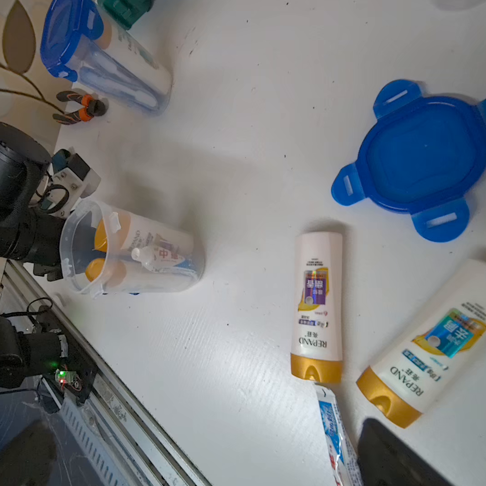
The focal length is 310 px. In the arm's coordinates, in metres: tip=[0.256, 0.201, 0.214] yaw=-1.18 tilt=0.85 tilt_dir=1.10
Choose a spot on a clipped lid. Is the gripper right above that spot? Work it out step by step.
Clipped lid: pixel (72, 20)
Going straight down, the gripper lands at: (342, 361)
Gap right in the picture ≈ -0.213 m
Gap up in the picture ≈ 0.312 m
Picture right, in the arm's axes = (cos(yaw), sin(yaw)) = (cos(-1.18), sin(-1.18)) = (0.381, -0.925)
Picture up, in the arm's axes = (-sin(yaw), cos(yaw)) = (0.925, 0.381)
Move = gap right × picture right + gap up × picture up = -0.213 × (0.381, -0.925) + 0.312 × (0.925, 0.381) = (0.207, 0.316) m
New position = tip + move = (0.256, 0.201) + (0.207, 0.316) = (0.463, 0.517) m
Length of the move = √(0.207² + 0.316²) = 0.378 m
Lined up (within 0.02 m)? 0.378 ≥ 0.02, so no
